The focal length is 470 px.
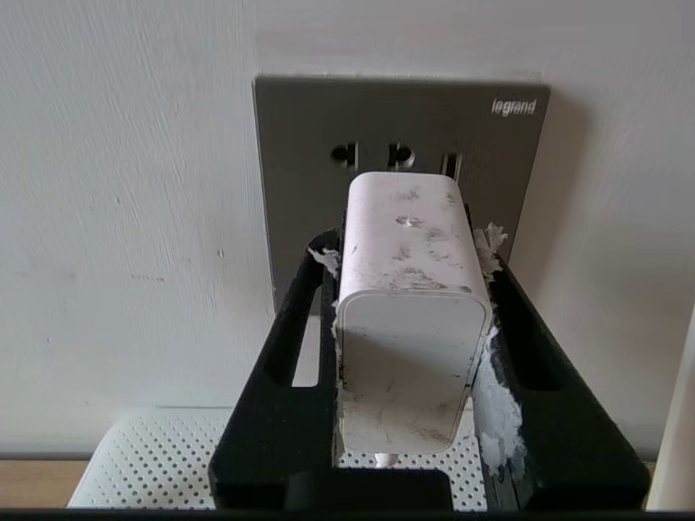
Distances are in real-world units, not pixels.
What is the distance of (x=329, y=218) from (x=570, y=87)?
0.08m

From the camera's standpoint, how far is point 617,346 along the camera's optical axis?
19.1 centimetres

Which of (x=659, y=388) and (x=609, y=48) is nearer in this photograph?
(x=609, y=48)

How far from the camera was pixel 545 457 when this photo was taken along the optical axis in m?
0.07

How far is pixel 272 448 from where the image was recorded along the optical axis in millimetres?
68

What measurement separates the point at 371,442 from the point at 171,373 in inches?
4.93

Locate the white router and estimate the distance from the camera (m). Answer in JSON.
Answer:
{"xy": [147, 464], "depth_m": 0.196}

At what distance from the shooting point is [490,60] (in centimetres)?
13.8

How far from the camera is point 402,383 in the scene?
0.10m

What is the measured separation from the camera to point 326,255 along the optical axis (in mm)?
114

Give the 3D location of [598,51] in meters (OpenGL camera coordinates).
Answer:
(0.074, 0.061, -0.136)

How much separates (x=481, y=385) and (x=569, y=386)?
19 mm

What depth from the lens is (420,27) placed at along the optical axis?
13.4cm

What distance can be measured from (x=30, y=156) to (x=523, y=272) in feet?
0.58

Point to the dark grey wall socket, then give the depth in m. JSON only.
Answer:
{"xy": [300, 144], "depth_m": 0.144}

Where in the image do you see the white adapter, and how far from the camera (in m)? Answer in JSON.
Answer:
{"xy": [413, 310], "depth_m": 0.085}

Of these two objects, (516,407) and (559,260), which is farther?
(559,260)

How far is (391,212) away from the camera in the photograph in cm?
10.4

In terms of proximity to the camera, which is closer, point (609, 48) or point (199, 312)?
point (609, 48)

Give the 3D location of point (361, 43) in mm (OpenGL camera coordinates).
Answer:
(4, 63, -137)
